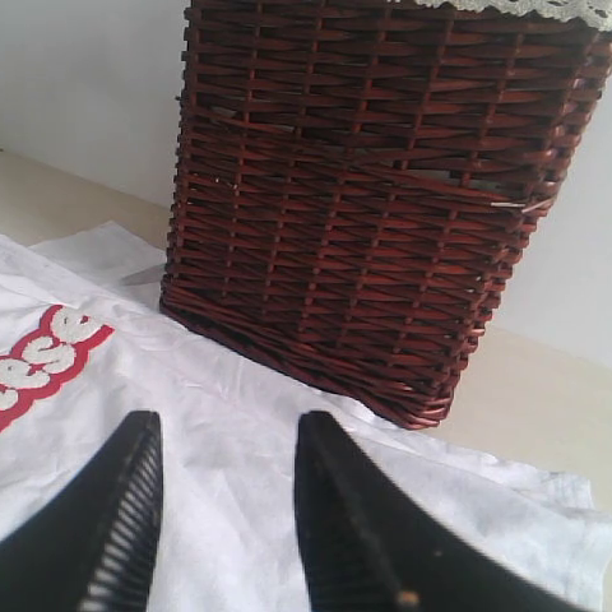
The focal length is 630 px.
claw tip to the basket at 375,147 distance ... 0.351 m
